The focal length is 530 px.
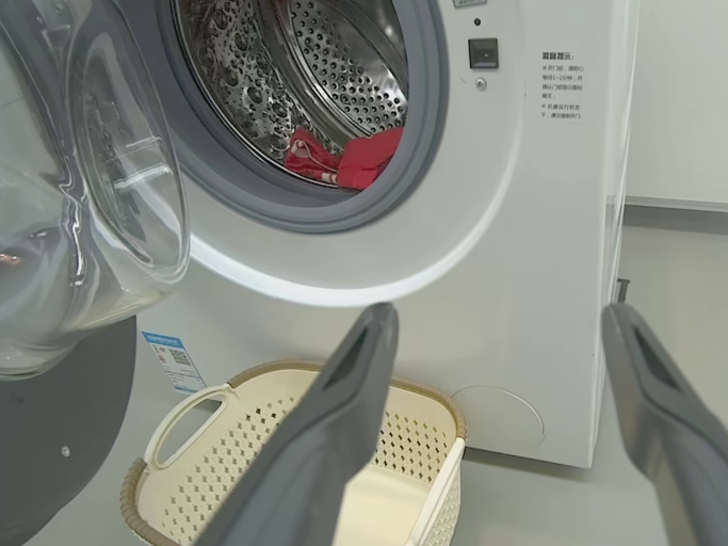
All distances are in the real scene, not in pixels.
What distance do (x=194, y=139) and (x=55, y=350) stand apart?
0.303m

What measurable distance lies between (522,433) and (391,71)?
0.530 m

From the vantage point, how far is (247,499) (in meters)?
0.070

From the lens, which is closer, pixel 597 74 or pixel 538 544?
pixel 597 74

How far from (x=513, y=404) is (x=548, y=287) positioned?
0.516ft

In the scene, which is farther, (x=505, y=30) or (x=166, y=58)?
(x=166, y=58)

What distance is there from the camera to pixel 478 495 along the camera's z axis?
0.569m

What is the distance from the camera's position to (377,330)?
10.2cm

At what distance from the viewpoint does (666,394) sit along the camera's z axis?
8.0 centimetres

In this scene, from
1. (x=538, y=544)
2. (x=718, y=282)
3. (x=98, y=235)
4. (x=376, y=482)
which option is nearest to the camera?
(x=98, y=235)

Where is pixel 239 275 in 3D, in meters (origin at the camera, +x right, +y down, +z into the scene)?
(-0.129, 0.004, 0.594)

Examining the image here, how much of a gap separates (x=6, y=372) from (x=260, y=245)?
28.6 centimetres

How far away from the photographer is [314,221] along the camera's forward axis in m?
0.525

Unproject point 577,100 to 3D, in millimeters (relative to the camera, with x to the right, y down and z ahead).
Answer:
(146, -121, 347)

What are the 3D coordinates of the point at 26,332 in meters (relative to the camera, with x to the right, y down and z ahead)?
(-0.172, 0.032, 0.305)

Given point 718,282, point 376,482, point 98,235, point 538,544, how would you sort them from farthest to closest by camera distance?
point 718,282 → point 376,482 → point 538,544 → point 98,235

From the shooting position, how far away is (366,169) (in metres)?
0.532

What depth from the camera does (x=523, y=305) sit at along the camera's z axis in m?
0.453

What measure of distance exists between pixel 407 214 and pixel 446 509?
0.884 ft

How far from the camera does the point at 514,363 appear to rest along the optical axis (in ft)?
1.620

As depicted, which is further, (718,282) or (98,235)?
(718,282)

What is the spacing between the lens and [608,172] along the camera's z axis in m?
0.369

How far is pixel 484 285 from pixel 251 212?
0.245 m
